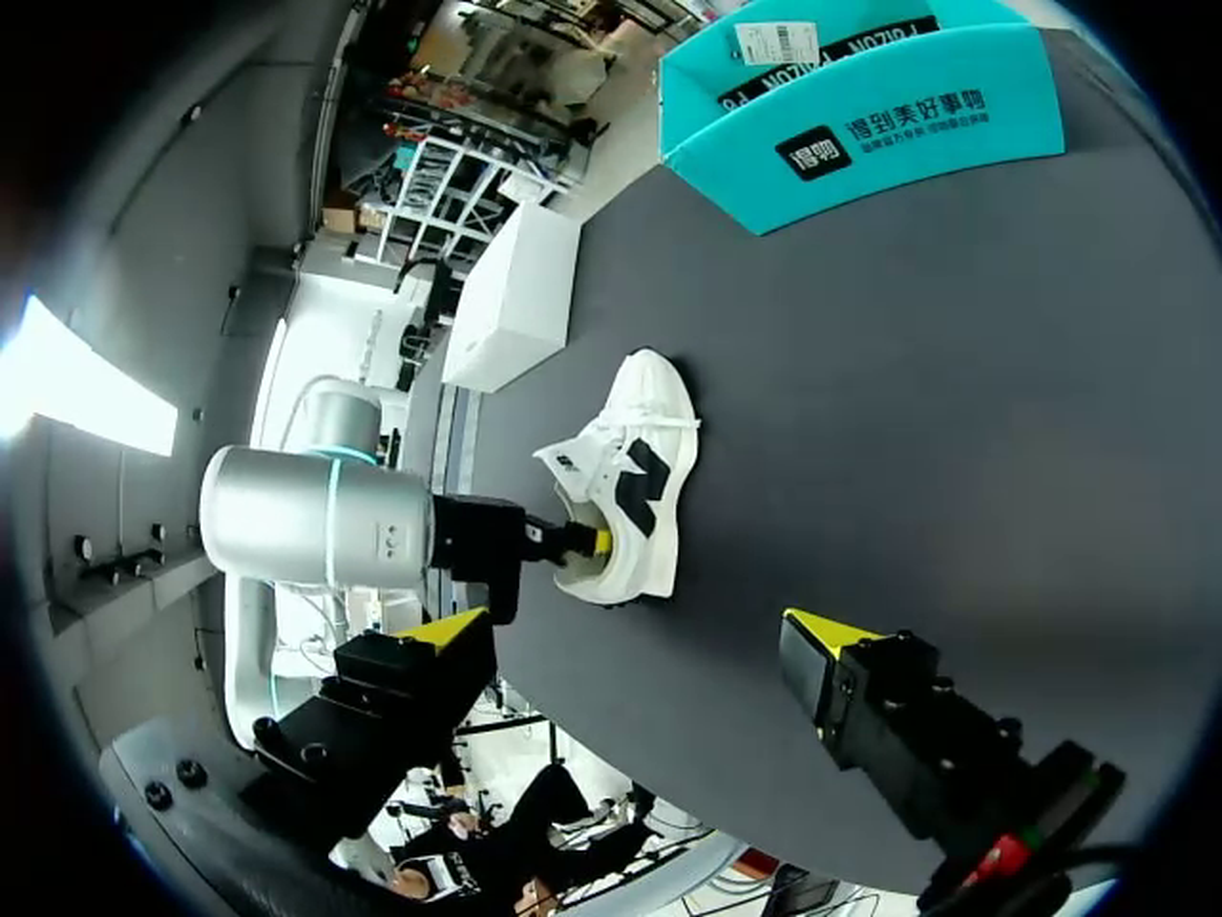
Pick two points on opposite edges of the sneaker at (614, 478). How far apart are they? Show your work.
Actual span ≈ 14.4 cm
Endpoints: (557, 487), (691, 468)
Span in the image = sqrt((691 - 557)^2 + (487 - 468)^2) = 135 px
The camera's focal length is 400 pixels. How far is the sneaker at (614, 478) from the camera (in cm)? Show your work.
Distance from the camera = focal length * actual span / span in the image = 400 * 14.4 / 135 = 42.7 cm
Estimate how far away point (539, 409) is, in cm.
75.1
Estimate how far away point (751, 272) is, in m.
0.40
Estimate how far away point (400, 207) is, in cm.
283.6
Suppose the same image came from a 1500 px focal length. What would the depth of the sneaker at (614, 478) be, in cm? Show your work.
Distance from the camera = focal length * actual span / span in the image = 1500 * 14.4 / 135 = 160.0 cm
